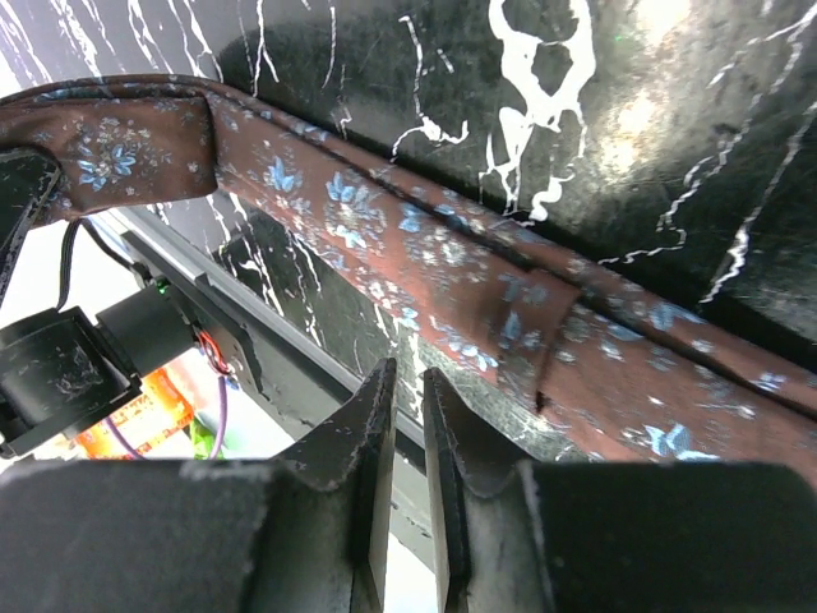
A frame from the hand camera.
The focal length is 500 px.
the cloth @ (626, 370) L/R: right
